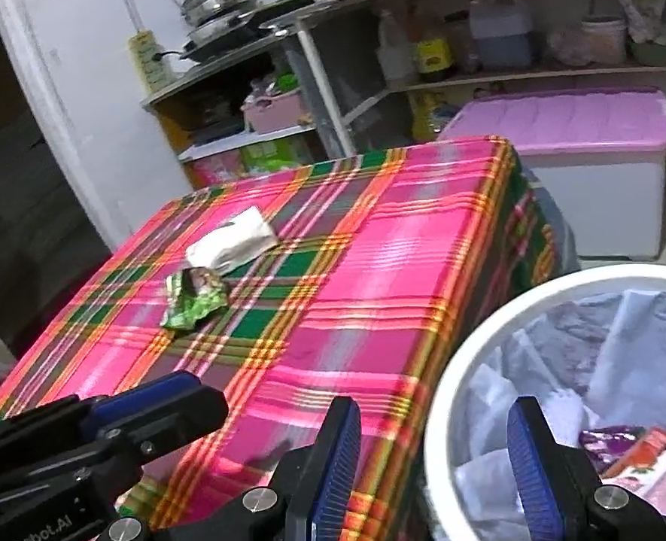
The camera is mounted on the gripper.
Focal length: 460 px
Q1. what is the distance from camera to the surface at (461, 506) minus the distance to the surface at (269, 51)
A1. -101.9 cm.

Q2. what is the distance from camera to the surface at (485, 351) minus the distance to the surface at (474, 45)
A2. -85.2 cm.

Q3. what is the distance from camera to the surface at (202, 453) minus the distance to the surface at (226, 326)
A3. -11.1 cm.

